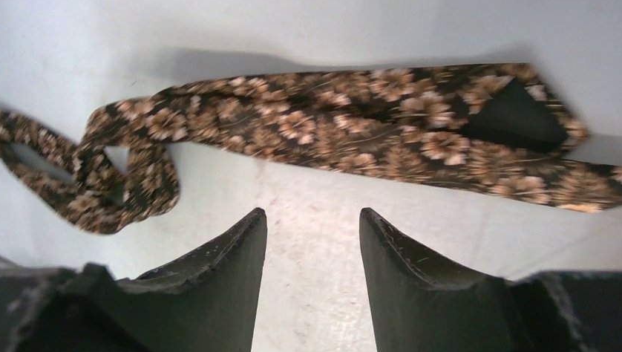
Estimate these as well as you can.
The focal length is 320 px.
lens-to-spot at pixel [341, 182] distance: 239 millimeters
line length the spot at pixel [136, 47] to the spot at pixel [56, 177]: 201 millimeters
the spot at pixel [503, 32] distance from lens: 175 millimeters
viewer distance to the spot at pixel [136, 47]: 267 millimeters
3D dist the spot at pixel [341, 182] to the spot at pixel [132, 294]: 202 millimeters
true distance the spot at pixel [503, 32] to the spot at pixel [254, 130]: 166 millimeters
